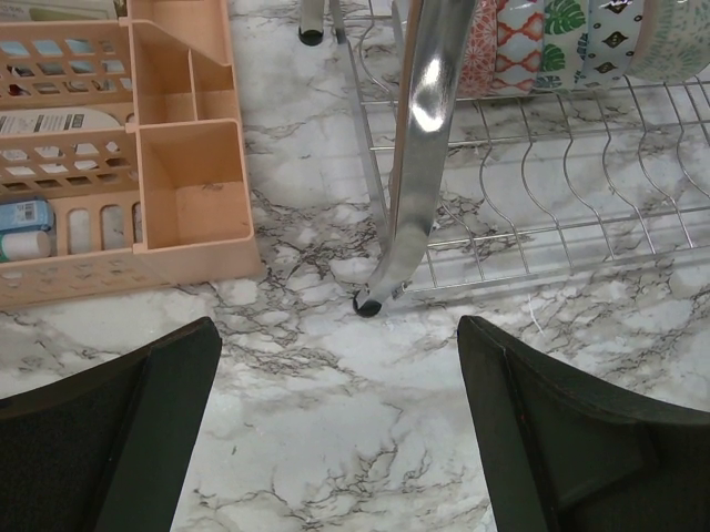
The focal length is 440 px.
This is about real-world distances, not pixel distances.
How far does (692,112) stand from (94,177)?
57.3 centimetres

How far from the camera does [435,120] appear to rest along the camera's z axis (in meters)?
0.158

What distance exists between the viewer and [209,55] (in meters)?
0.346

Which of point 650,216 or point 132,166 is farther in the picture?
point 650,216

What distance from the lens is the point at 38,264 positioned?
0.794 ft

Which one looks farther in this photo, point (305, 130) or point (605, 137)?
point (605, 137)

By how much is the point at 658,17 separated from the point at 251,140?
324mm

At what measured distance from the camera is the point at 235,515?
0.302 m

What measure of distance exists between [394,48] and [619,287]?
1.010 feet

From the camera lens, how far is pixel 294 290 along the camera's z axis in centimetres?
34.7

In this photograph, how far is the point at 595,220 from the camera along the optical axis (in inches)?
15.91

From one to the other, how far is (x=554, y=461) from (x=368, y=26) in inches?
17.28

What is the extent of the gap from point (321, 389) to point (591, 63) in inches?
12.66

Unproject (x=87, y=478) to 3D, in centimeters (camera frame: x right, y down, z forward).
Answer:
(-4.8, 3.6, 7.6)

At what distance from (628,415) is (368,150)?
34.8 centimetres

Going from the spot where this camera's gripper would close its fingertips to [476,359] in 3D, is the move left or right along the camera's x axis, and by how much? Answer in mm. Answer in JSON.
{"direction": "right", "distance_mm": 42}

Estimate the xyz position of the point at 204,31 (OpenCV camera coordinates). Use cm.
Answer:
(-12.7, -19.8, 35.4)

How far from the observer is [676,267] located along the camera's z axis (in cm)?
40.5

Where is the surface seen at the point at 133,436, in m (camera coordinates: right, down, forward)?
(-0.048, 0.035, 0.091)

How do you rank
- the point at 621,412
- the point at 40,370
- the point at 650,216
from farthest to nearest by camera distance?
1. the point at 650,216
2. the point at 40,370
3. the point at 621,412

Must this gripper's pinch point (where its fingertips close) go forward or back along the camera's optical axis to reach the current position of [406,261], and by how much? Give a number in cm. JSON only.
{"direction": "forward", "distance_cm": 7.6}

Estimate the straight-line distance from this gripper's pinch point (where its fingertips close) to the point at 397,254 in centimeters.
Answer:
7.9

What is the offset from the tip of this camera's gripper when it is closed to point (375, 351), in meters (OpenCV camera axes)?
(0.020, 0.045, 0.195)

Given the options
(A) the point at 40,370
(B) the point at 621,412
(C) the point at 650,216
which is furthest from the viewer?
(C) the point at 650,216

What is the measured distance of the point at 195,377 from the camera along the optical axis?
0.127 meters

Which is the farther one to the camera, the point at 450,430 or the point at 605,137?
the point at 605,137

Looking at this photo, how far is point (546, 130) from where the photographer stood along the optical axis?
42.1cm
